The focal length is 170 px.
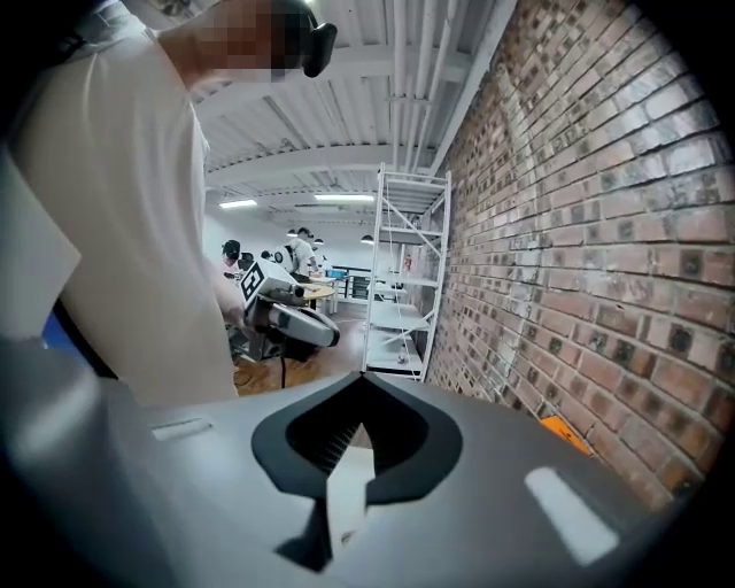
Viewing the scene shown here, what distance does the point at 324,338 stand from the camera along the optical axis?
0.733 ft
